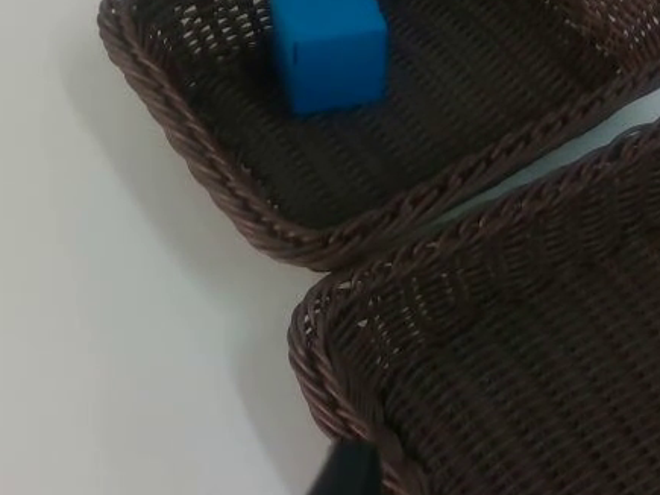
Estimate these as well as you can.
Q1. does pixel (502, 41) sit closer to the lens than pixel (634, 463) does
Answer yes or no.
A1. no

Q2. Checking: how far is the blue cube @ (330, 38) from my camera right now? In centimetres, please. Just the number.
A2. 46.2

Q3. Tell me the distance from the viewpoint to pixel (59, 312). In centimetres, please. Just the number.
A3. 45.7

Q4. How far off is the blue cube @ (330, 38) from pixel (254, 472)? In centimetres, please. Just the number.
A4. 21.1

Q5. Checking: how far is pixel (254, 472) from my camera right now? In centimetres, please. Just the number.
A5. 42.0

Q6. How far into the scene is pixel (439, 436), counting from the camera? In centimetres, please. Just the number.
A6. 41.7

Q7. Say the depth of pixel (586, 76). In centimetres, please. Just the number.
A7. 52.9

